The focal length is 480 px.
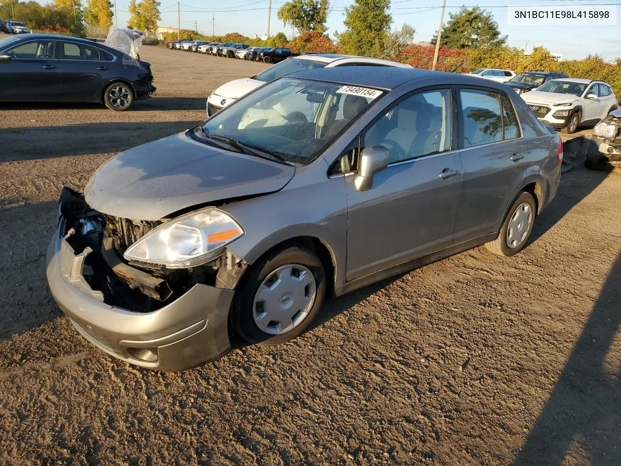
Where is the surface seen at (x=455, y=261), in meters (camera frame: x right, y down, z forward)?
(1.46, 0.28, 4.82)

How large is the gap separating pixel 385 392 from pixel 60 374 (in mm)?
1942

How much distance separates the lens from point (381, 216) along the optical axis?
342 centimetres

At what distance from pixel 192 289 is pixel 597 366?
2811mm

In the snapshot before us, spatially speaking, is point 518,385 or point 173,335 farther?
point 518,385

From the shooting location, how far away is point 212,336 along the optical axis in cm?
279

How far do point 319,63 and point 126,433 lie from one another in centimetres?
877

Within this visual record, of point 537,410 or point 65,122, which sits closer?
point 537,410

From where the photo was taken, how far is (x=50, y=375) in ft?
9.28

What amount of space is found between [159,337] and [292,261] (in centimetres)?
91

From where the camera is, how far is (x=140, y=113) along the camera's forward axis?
1131cm

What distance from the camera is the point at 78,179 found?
6.14m

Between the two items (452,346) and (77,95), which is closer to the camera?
(452,346)

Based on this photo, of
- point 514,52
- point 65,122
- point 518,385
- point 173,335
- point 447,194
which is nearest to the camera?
point 173,335

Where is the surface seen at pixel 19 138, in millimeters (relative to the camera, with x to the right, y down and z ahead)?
(-4883, -1590, 8070)

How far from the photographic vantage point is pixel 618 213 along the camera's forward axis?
6898 millimetres

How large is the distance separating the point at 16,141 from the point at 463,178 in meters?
7.24

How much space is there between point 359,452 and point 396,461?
19 centimetres

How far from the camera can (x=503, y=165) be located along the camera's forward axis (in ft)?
14.3

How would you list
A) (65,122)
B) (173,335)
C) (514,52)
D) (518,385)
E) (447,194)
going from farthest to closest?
1. (514,52)
2. (65,122)
3. (447,194)
4. (518,385)
5. (173,335)

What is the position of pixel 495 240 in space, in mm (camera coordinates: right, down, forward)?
(1844, 75, 4809)

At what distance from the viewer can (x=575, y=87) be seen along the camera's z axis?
14.5m

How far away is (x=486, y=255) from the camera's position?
5.04 meters
